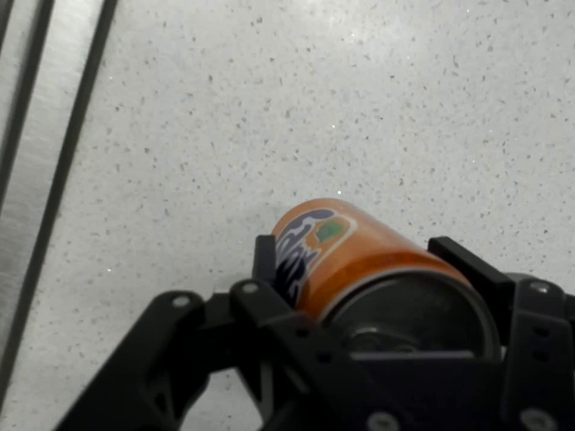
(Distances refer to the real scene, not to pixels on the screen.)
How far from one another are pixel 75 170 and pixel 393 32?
195 millimetres

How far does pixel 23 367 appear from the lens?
250mm

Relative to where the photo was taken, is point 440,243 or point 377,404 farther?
point 440,243

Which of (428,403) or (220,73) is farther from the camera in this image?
(220,73)

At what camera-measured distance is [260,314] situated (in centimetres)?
10.8

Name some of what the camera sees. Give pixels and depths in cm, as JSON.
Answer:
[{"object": "can", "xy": [360, 239], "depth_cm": 13.3}]

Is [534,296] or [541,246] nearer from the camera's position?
[534,296]

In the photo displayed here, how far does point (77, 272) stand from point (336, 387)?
209mm

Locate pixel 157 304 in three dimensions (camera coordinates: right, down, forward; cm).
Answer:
(-3.4, 2.3, 11.3)

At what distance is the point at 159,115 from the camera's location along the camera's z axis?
9.52 inches

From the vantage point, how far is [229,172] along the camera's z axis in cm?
25.2

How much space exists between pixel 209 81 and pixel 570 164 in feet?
0.747

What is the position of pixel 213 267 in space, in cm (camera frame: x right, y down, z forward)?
(-4.4, 3.1, 25.8)

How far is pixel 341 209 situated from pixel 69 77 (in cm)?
15.6

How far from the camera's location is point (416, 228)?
0.276 meters

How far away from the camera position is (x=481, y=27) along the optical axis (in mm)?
260

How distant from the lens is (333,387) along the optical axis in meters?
0.079

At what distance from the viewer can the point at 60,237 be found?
24.0cm
